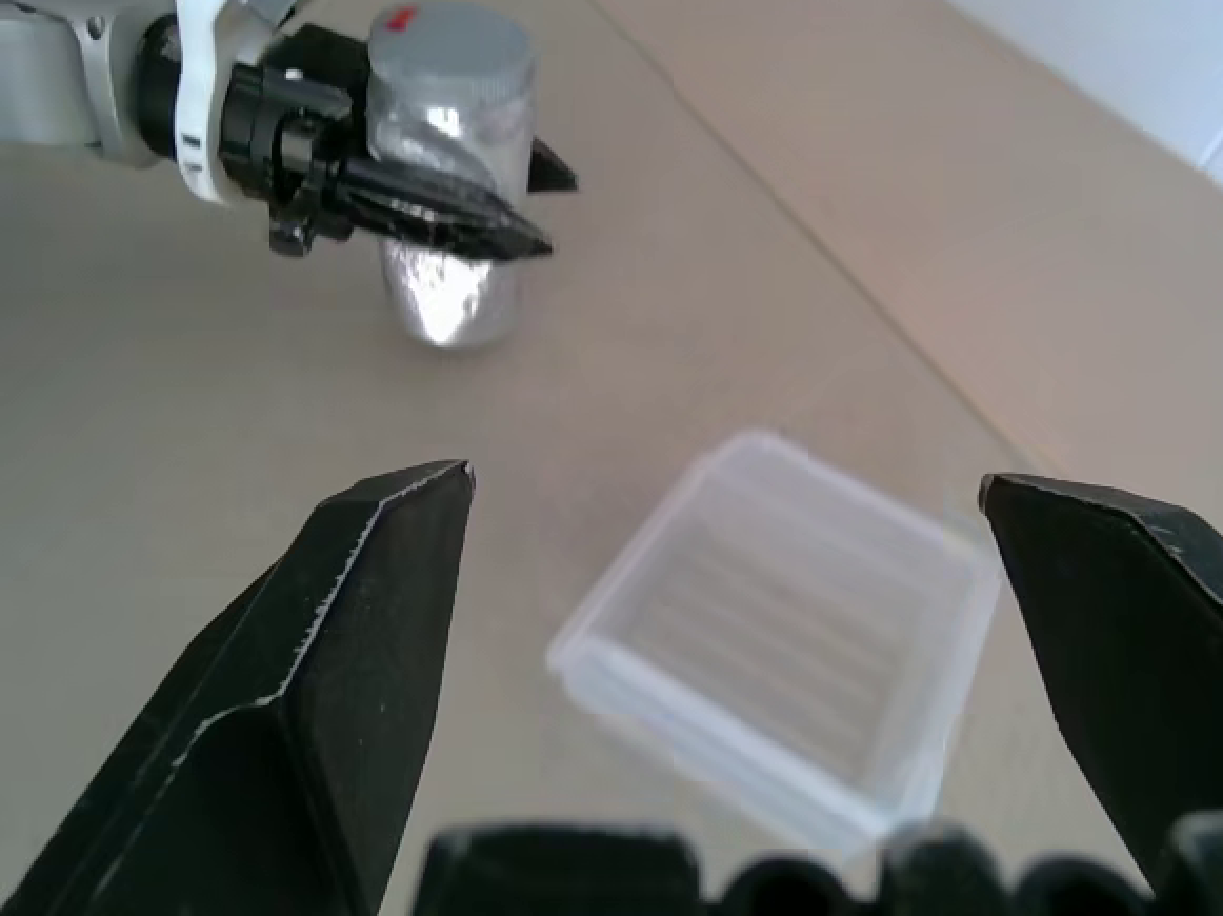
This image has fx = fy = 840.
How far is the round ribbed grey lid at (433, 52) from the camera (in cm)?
26.7
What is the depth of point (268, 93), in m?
0.266
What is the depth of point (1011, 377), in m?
0.432
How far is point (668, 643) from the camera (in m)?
0.279
